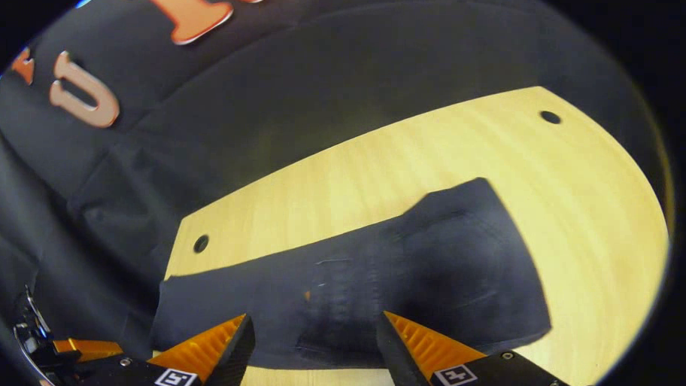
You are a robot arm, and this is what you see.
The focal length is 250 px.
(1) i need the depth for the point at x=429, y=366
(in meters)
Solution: 0.074 meters
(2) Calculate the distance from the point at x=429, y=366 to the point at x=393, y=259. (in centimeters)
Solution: 17.4 centimeters
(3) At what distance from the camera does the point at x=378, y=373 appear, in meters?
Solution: 0.188 meters
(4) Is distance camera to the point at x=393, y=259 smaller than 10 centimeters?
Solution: nope
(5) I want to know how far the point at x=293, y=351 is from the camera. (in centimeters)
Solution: 21.2 centimeters
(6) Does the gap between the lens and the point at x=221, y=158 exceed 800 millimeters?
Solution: nope
